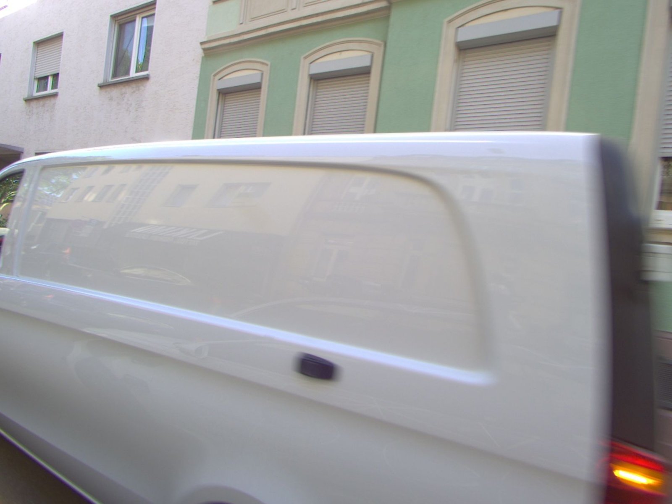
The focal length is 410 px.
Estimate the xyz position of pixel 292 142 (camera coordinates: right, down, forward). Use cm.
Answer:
(-15, -37, 146)

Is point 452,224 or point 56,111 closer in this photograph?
point 452,224

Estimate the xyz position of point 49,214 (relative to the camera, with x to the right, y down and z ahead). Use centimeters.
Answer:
(-140, -17, 206)

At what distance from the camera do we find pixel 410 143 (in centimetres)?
131

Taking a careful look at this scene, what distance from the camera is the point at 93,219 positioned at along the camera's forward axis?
1.85 metres

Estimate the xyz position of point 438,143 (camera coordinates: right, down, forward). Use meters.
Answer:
(0.32, -0.32, 1.28)

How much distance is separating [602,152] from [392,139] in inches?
25.8

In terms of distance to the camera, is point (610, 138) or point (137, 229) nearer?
point (610, 138)

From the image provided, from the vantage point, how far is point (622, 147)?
3.69 ft

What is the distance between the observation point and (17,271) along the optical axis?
85.4 inches

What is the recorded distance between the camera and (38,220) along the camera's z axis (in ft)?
6.98

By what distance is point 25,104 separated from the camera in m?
10.9

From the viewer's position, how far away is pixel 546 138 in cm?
109

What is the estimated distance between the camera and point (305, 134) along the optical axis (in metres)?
1.26

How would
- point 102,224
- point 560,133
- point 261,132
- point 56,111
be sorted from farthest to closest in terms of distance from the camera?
point 56,111 > point 102,224 > point 261,132 > point 560,133

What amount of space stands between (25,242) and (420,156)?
209 centimetres

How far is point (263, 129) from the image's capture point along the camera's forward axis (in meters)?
1.27

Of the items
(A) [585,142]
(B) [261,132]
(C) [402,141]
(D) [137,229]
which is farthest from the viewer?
(D) [137,229]

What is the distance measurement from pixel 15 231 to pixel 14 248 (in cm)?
9

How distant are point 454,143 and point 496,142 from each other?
136 mm

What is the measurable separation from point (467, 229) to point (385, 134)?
1.21ft

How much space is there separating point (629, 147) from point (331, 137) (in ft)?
2.66

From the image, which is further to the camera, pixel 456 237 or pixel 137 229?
pixel 137 229
